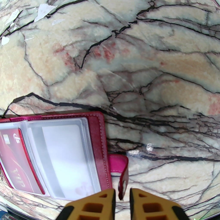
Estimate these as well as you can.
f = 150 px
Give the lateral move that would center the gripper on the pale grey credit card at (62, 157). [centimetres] 5.8 to the left
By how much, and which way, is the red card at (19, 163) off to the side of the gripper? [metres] 0.118 to the left
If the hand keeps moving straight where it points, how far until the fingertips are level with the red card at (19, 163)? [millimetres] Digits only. 21
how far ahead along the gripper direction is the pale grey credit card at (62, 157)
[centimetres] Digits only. 2.8
